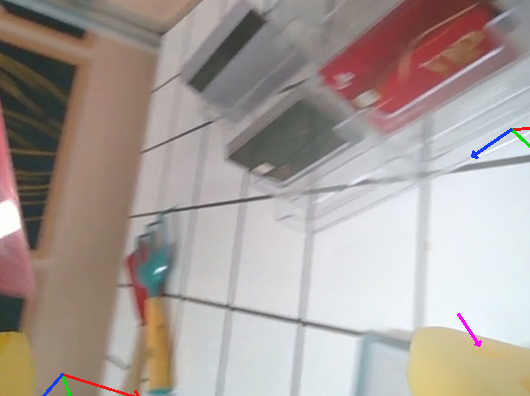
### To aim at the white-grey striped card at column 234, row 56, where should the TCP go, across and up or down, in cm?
Right by 1.4 cm and up by 0.0 cm

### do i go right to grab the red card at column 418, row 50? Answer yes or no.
Yes

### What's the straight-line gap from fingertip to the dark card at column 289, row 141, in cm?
24.1 cm

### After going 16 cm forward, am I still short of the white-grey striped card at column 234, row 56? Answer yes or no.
Yes

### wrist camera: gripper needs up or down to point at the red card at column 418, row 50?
Up

